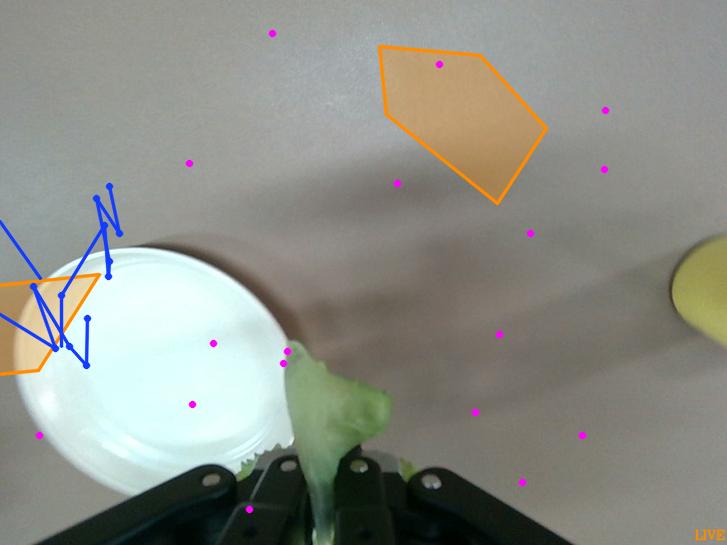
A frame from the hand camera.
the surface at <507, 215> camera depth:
27.5 cm.
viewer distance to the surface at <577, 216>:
27.3 cm.
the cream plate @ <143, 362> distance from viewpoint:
31.9 cm.
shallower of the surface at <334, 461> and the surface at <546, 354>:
The surface at <334, 461>.
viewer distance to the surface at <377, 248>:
28.7 cm.
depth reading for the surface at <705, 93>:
24.8 cm.
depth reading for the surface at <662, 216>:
27.0 cm.
